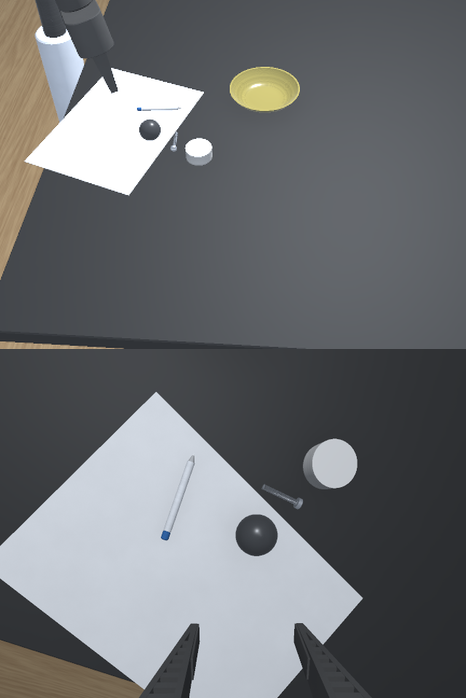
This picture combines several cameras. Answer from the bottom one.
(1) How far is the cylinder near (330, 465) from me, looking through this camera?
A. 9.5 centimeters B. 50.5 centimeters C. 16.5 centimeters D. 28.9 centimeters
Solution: D
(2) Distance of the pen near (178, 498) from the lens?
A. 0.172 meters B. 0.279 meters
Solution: B
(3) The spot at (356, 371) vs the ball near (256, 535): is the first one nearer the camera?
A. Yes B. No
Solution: B
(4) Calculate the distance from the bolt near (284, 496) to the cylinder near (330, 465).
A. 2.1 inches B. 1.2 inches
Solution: A
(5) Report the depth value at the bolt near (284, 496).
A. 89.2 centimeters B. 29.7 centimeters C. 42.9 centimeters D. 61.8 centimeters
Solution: B
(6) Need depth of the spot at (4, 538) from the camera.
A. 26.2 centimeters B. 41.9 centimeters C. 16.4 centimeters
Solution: A
